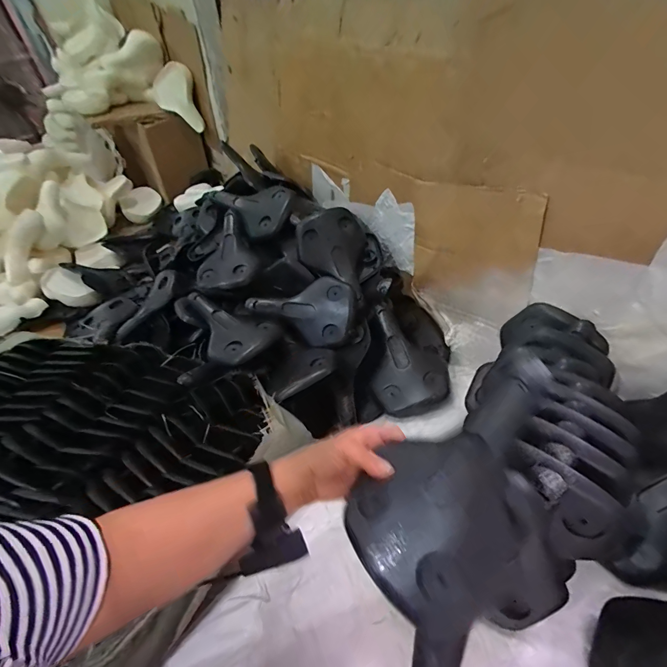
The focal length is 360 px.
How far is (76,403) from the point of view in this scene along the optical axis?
78.5cm

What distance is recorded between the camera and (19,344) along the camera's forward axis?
2.966 ft

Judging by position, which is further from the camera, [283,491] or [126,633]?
[126,633]

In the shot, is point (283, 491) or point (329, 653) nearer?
point (283, 491)

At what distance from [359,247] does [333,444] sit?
0.614 m

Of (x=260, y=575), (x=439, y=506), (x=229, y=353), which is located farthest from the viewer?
(x=229, y=353)

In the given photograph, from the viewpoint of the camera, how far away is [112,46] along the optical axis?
5.873ft

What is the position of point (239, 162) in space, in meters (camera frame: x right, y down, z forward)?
(-0.289, -0.522, 1.115)

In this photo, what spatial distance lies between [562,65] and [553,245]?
0.255 m

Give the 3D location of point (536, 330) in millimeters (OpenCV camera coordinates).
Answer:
(366, -6, 658)

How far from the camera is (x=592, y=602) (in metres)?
0.487

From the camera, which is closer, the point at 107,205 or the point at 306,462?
the point at 306,462

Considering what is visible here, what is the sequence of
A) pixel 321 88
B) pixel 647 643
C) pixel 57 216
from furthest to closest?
pixel 57 216, pixel 321 88, pixel 647 643

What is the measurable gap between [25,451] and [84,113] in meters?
1.789

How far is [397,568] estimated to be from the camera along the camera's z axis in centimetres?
33.6

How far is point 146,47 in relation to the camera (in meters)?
1.651

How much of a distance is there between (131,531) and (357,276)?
705 millimetres

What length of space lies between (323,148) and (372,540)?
1.078m

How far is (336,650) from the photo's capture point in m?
0.493

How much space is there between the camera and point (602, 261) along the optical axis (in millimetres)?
559

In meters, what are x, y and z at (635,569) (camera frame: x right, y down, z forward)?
(0.414, 0.323, 0.499)

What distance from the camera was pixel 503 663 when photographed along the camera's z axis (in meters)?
0.452

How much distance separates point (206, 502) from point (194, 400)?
48.0cm
